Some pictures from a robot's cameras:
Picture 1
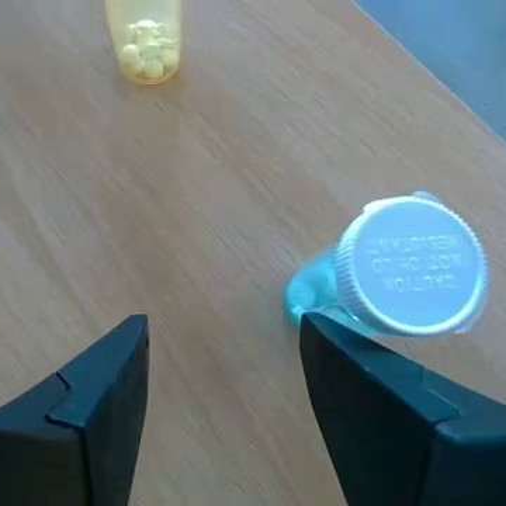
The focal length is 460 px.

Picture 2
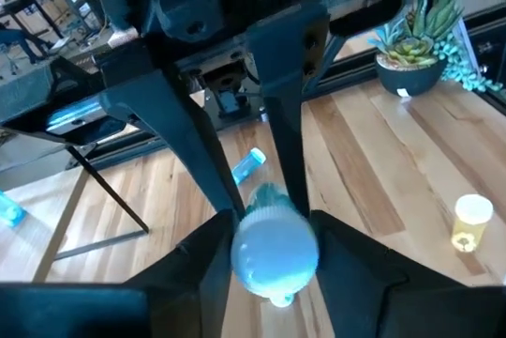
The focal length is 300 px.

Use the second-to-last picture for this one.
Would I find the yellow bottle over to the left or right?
Left.

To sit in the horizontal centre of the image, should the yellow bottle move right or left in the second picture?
Left.

